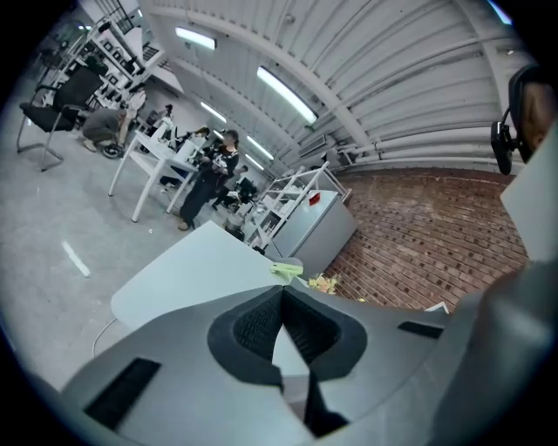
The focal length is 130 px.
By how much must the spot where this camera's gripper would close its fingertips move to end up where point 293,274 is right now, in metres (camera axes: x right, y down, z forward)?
(0.056, 0.215, 0.515)

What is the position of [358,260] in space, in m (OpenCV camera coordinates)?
(0.845, 0.424, 1.274)

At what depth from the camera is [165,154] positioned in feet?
3.16

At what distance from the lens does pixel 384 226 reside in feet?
4.08

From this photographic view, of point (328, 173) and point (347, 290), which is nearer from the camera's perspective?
point (347, 290)

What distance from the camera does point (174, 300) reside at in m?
0.18

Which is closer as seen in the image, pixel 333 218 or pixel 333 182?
pixel 333 218

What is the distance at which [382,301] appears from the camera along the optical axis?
0.84 meters

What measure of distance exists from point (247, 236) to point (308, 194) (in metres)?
1.54

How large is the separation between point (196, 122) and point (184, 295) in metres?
6.22

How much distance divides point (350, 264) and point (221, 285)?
4.600ft

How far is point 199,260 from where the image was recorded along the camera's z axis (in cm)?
33.7

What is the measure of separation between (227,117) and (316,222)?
5.17 metres

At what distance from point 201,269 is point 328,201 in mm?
1220

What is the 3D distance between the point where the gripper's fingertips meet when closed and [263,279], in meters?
0.46

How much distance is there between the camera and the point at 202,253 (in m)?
0.38

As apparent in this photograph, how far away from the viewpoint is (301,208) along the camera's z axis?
1.63 metres

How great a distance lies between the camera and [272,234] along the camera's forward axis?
5.718ft

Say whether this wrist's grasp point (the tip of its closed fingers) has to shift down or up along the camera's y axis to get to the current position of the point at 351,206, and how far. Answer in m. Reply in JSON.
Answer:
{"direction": "up", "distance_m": 0.280}

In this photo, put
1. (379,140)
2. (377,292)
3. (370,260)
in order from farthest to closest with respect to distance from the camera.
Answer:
(379,140)
(370,260)
(377,292)

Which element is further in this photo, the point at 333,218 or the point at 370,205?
the point at 370,205

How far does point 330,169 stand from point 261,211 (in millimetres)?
1849

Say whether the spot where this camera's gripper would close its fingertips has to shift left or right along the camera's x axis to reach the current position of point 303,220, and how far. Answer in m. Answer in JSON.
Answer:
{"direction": "right", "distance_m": 0.246}

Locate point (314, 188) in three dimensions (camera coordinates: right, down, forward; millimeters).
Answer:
(478, -460, 1806)

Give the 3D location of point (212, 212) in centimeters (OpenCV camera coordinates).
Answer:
(-177.0, -20.8, 319.2)

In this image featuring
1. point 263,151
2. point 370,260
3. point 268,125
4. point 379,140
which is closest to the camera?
point 370,260

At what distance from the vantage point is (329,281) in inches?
27.92
